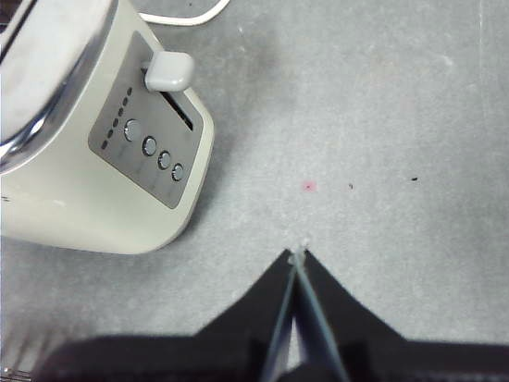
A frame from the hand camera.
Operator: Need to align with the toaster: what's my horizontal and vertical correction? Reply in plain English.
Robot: Roughly 11.1 cm to the left and 1.0 cm up.
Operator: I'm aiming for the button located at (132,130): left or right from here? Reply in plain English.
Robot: Left, judging by the image.
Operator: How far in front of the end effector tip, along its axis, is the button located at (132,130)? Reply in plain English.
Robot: 13.7 cm or so.
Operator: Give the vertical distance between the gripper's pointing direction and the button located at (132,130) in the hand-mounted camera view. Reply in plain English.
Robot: 0.5 cm up relative to the gripper axis.
